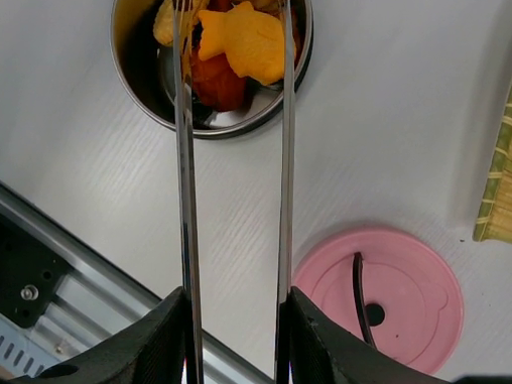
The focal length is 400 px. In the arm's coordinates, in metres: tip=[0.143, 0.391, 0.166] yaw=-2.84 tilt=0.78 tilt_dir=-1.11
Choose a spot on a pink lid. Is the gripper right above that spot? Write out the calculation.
Pink lid: pixel (417, 295)
Spot straight below the gripper: (268, 244)
Offset right in the image ≈ 0.106 m
Offset up in the image ≈ -0.031 m
Image right, in the arm's axes = (cos(yaw), sin(yaw)) = (cos(-2.84), sin(-2.84)) = (-0.955, -0.297)
Image up, in the arm's axes = (-sin(yaw), cos(yaw)) = (0.297, -0.955)
Move = offset right · image right + offset up · image up = 0.106 · (-0.955, -0.297) + (-0.031) · (0.297, -0.955) = (-0.110, -0.002) m
New position = tip + move = (0.143, 0.391) + (-0.110, -0.002) = (0.033, 0.389) m
Length of the move = √((-0.110)² + (-0.002)²) = 0.110 m
Lined up (within 0.02 m)? 0.110 ≥ 0.02, so no
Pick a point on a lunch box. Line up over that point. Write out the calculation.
Lunch box: pixel (140, 79)
Spot straight below the gripper: (268, 244)
Offset right in the image ≈ -0.084 m
Offset up in the image ≈ 0.112 m
Image right, in the arm's axes = (cos(yaw), sin(yaw)) = (cos(-2.84), sin(-2.84)) = (-0.955, -0.297)
Image up, in the arm's axes = (-sin(yaw), cos(yaw)) = (0.297, -0.955)
Move = offset right · image right + offset up · image up = -0.084 · (-0.955, -0.297) + 0.112 · (0.297, -0.955) = (0.113, -0.082) m
New position = tip + move = (0.143, 0.391) + (0.113, -0.082) = (0.256, 0.309) m
Length of the move = √(0.113² + (-0.082)²) = 0.140 m
Already lined up (within 0.02 m)? 0.140 ≥ 0.02, so no
